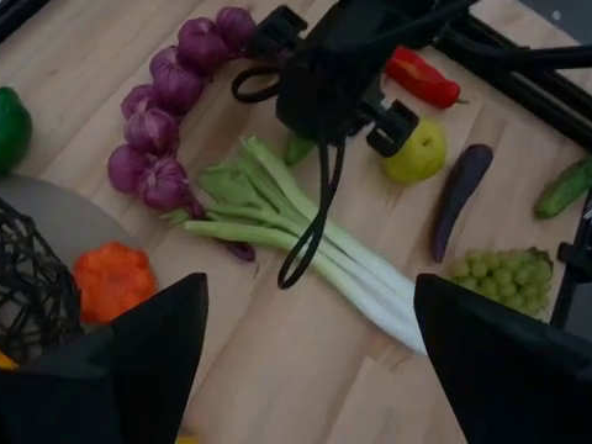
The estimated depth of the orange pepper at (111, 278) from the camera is 0.341 m.
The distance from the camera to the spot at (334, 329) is 0.437 m.
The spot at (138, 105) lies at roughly 0.384 m from the camera.
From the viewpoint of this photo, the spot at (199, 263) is 0.417 m away.
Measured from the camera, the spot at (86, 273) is 0.337 m away.
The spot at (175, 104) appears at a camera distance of 0.398 m.
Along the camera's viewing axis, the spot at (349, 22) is 0.259 m out.
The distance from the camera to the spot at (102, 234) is 0.399 m.
